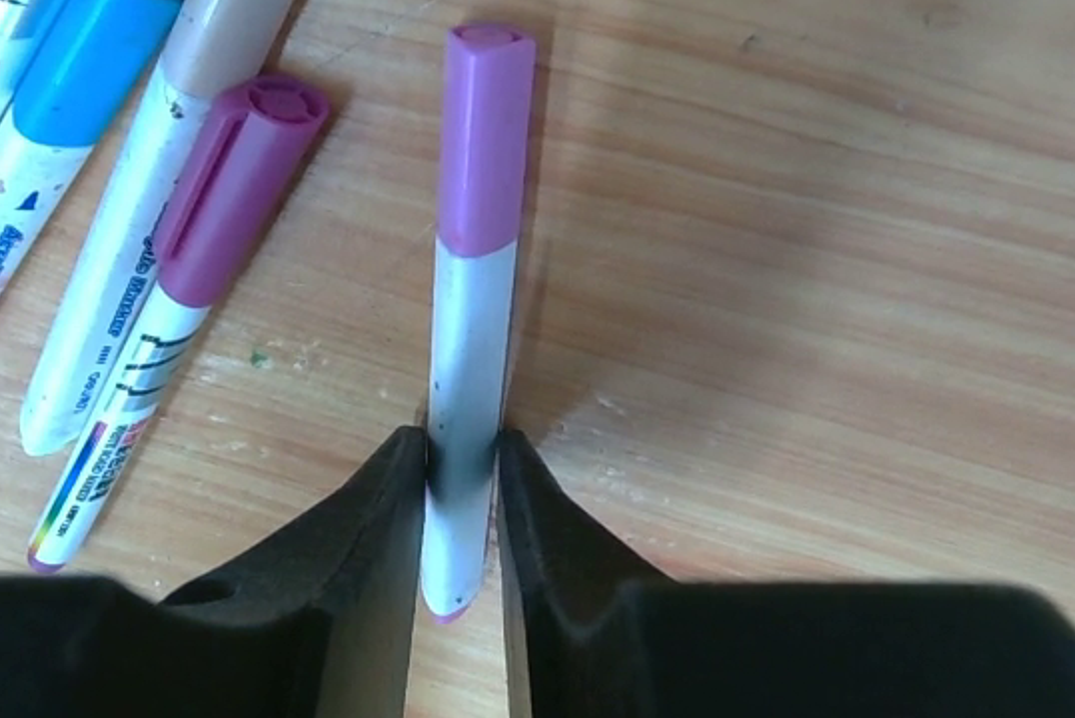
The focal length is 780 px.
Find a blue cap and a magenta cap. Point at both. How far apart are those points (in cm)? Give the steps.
Blue cap: pixel (120, 11), depth: about 10.3 cm
Magenta cap: pixel (262, 127), depth: about 10.8 cm
Offset across the image: about 2.2 cm
Depth offset = 10.8 - 10.3 = 0.5 cm
Straight-line distance = sqrt(offset across the image^2 + depth offset^2) = sqrt(2.2^2 + 0.5^2) = 2.3 cm
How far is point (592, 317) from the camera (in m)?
0.131
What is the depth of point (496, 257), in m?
0.116
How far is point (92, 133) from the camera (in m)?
0.117
